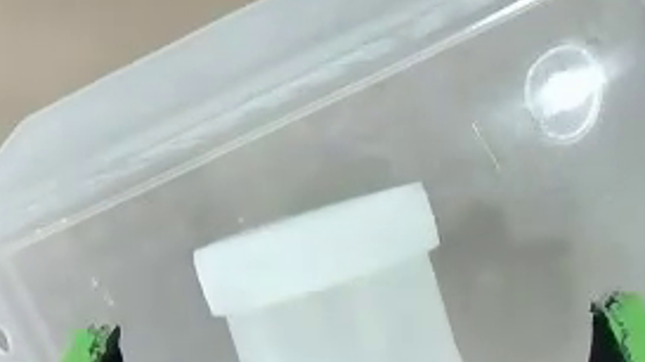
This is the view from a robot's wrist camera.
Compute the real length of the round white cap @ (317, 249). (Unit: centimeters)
4.8 centimeters.
